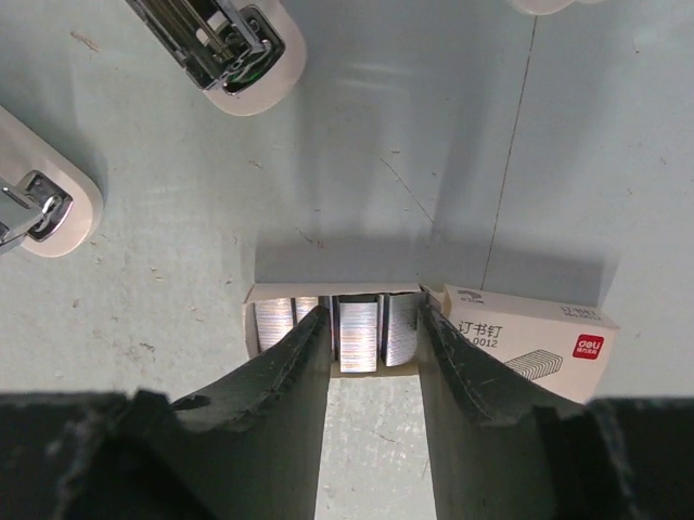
Subtracting the depth of the staples seen at (358, 338) from that of the point at (136, 371) gives 2.4 cm.
The camera sees the point at (12, 139) at a depth of 13.1 cm.
Of the point at (351, 443) and the white box seen at (529, 345), the camera is farther from the point at (351, 443).
Relative to the camera, the point at (354, 321) sits at a depth of 14.8 cm.
Measured from the camera, the closer of the point at (280, 491) and the point at (447, 51) is the point at (280, 491).
From the lens, the point at (367, 221) is about 14.5 cm away.
